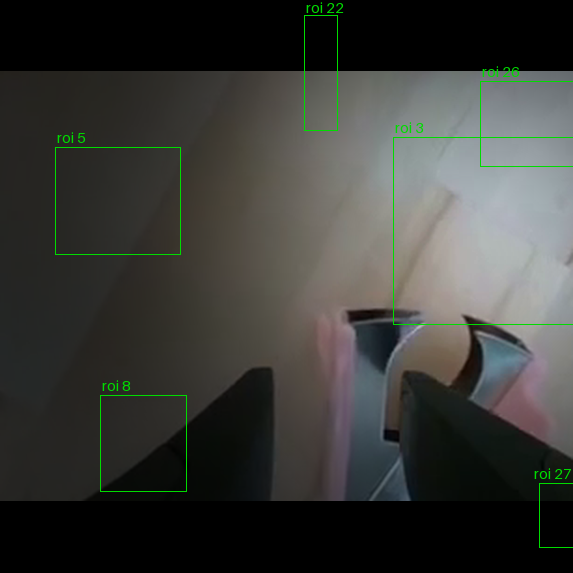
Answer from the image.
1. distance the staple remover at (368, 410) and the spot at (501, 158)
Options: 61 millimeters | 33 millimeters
61 millimeters
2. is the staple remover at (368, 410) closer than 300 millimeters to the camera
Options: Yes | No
Yes
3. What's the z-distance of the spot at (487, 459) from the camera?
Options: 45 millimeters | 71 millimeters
71 millimeters
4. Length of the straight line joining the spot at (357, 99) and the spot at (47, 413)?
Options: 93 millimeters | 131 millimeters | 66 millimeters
93 millimeters
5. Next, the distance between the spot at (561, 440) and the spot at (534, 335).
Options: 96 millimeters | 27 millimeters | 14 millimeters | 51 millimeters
27 millimeters
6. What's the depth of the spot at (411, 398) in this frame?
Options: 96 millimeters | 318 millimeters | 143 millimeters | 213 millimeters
96 millimeters
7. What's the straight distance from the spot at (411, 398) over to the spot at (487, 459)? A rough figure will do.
25 millimeters
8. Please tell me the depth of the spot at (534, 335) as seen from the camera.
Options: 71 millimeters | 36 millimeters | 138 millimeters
138 millimeters
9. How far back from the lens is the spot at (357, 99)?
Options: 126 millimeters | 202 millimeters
126 millimeters
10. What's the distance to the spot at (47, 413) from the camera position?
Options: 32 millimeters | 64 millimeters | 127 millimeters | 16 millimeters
127 millimeters
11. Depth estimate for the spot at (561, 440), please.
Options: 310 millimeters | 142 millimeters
142 millimeters
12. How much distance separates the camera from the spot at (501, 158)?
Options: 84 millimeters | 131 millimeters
131 millimeters
